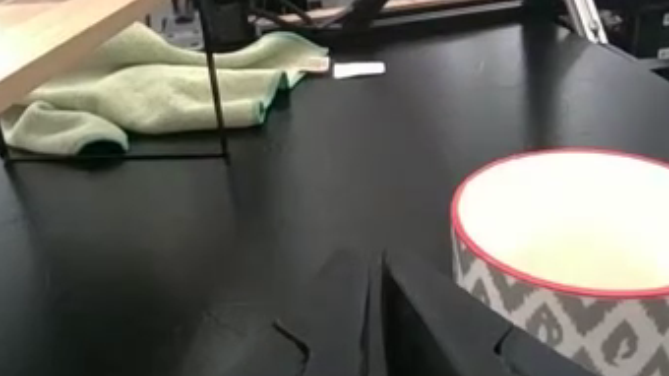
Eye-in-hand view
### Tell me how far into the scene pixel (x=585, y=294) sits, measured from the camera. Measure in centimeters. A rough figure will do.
17 centimeters

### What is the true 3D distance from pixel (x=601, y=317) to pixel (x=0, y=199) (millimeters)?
446 millimeters

